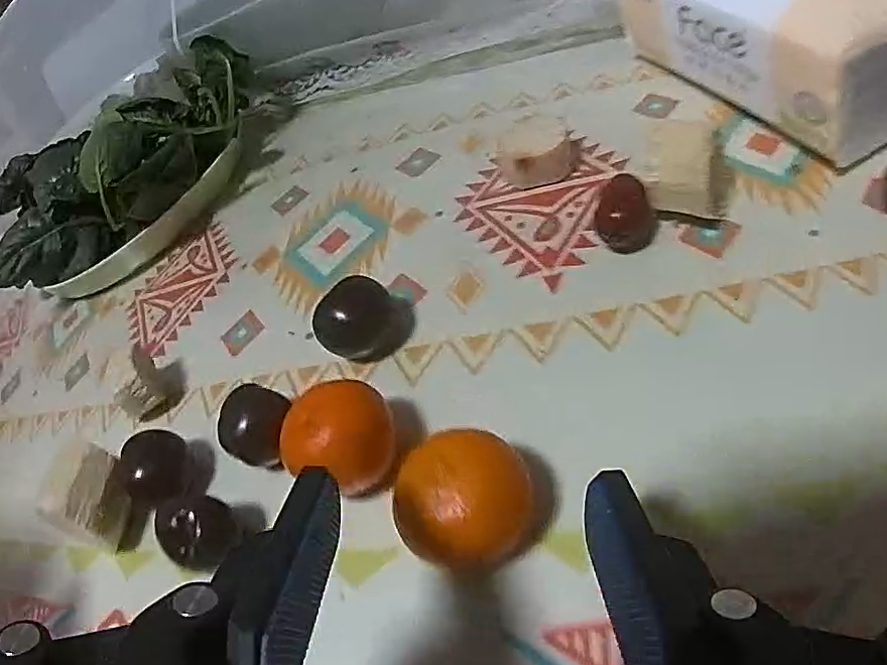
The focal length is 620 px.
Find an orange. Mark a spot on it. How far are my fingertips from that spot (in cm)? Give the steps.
Where the fingertips would meet: pixel (463, 492), depth ≈ 12.9 cm
Orange: pixel (465, 492), depth ≈ 13.7 cm
Forward = object depth - fingertip depth = 13.7 - 12.9 = 0.8 cm
Right of the fingertips ≈ 0.0 cm
Down from the fingertips ≈ 0.2 cm
Total distance = √(forward² + right² + down²) = √(0.8² + 0.0² + 0.2²) = 0.8 cm
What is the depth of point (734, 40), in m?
0.203
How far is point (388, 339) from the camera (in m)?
0.216
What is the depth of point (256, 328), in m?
0.246
